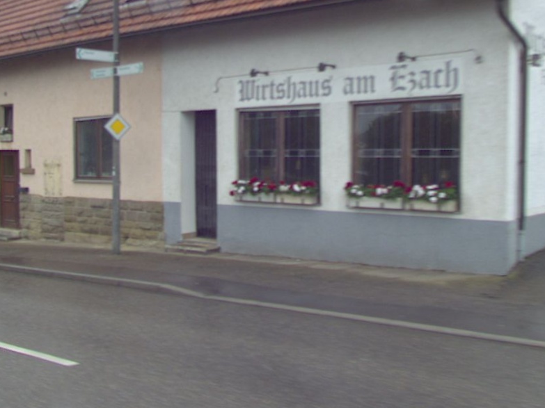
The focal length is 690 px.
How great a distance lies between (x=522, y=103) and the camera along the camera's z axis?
1060 cm

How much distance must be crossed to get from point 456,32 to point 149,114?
7.09 metres

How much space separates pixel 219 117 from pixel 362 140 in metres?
3.10

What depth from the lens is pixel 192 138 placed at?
14.9 metres

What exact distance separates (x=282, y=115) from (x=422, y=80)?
4458mm

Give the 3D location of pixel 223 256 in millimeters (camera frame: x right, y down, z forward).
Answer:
(-983, 1006, 13765)

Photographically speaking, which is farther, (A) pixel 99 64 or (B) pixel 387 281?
(A) pixel 99 64

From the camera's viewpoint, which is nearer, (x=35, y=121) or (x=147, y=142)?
(x=147, y=142)

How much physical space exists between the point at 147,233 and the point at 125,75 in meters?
3.46

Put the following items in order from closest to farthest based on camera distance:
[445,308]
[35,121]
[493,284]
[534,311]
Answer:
[534,311] < [493,284] < [445,308] < [35,121]

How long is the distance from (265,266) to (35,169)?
8.63 m

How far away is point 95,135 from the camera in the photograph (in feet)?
53.6

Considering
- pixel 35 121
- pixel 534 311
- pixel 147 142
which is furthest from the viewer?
pixel 35 121

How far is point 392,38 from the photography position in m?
11.4

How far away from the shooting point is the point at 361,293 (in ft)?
32.0

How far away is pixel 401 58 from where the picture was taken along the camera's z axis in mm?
11299

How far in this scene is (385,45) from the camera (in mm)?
11488

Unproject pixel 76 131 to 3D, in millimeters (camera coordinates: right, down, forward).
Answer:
(-4872, -1756, 16962)

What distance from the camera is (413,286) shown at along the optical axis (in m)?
10.6

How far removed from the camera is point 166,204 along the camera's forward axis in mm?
14970

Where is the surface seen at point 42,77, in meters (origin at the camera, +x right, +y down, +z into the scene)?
(-6.01, -3.21, 17.73)

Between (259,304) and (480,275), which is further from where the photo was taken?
(259,304)

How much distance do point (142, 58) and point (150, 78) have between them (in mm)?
504
